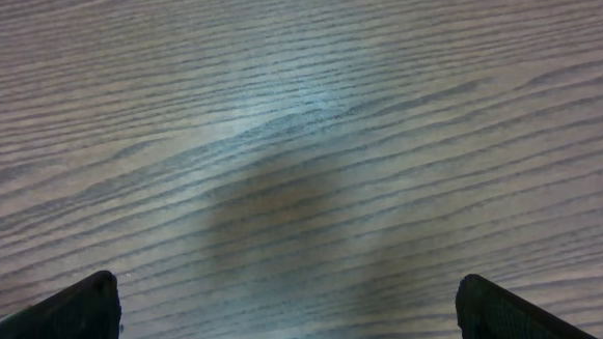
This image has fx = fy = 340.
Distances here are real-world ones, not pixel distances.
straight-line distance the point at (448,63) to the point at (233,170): 5.4 inches
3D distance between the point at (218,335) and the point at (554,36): 10.2 inches
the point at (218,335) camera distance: 7.6 inches
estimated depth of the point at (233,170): 7.5 inches
